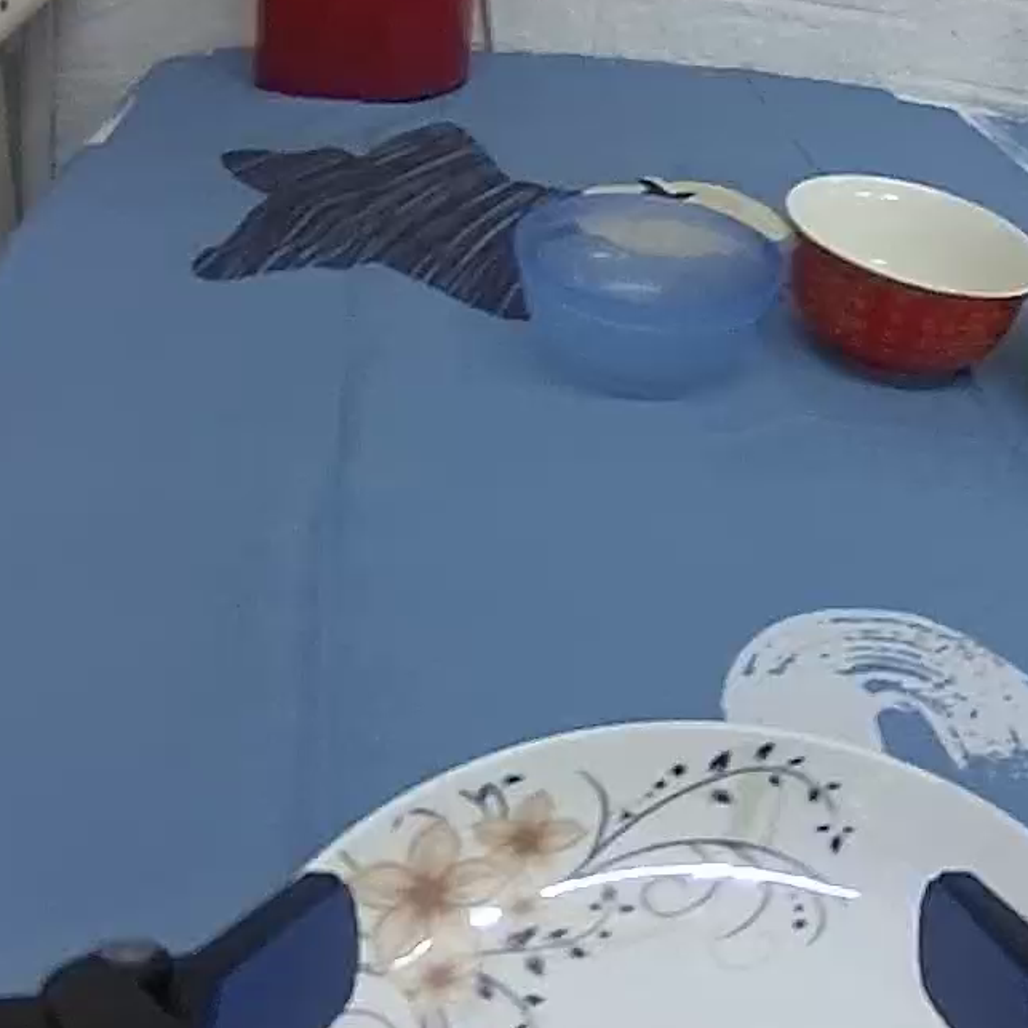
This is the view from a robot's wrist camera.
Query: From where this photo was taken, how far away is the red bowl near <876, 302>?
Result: 42.8 centimetres.
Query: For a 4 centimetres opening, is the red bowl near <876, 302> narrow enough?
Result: No.
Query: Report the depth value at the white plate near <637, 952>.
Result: 23.3 centimetres.
